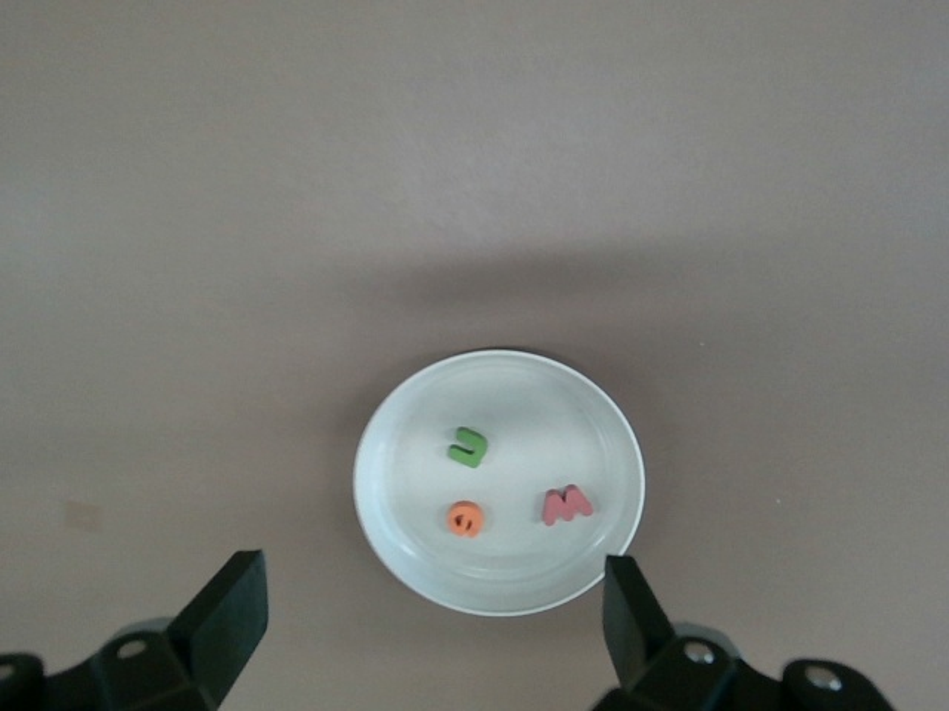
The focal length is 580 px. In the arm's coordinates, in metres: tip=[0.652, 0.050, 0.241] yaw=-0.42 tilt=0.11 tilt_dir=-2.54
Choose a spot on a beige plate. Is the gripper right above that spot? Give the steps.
Beige plate: at (504, 387)
Spot straight below the gripper: (478, 374)
Gap right in the picture ≈ 0.019 m
Gap up in the picture ≈ -0.010 m
Picture right, in the arm's axes = (cos(yaw), sin(yaw)) = (cos(-0.42), sin(-0.42)) = (0.913, -0.408)
Picture up, in the arm's axes = (-sin(yaw), cos(yaw)) = (0.408, 0.913)
Move = gap right × picture right + gap up × picture up = 0.019 × (0.913, -0.408) + (-0.010) × (0.408, 0.913) = (0.013, -0.017) m
New position = tip + move = (0.652, 0.050) + (0.013, -0.017) = (0.665, 0.033) m
Length of the move = √(0.013² + (-0.017)²) = 0.021 m
Lined up (within 0.02 m)? 0.021 ≥ 0.02, so no
